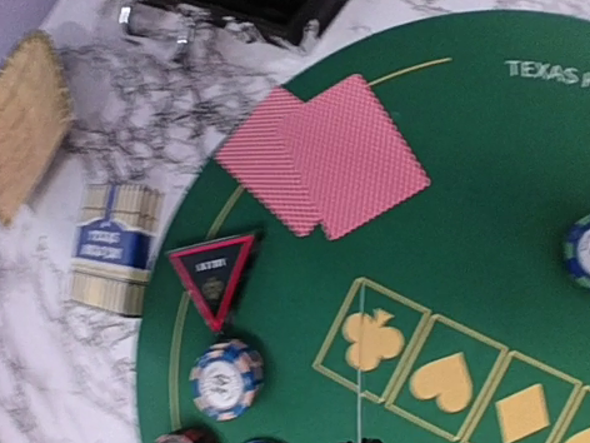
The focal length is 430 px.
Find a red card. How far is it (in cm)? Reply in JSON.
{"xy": [356, 164], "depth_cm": 24.7}
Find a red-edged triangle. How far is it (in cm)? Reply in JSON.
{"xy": [209, 268], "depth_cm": 24.9}
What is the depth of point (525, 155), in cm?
22.2
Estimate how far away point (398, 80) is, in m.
0.250
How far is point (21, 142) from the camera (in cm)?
34.1
